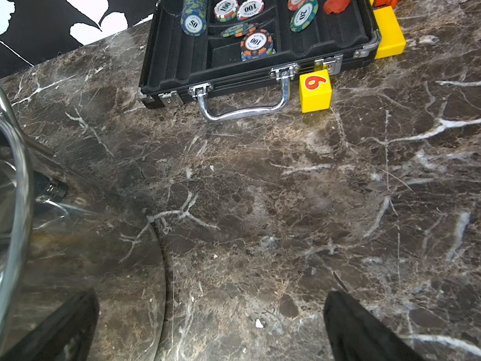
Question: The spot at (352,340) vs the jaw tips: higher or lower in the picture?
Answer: lower

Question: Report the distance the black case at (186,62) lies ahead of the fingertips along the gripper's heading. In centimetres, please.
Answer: about 30.0 centimetres

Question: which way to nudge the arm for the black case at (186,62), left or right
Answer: left

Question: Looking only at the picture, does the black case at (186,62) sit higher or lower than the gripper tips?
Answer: higher

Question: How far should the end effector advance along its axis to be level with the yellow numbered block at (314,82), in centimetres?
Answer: about 18.5 centimetres

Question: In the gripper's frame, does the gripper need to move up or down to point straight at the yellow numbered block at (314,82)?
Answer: up

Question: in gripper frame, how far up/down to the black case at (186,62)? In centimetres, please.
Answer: up 6.2 centimetres

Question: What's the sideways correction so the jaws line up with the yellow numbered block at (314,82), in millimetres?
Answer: right 106 millimetres

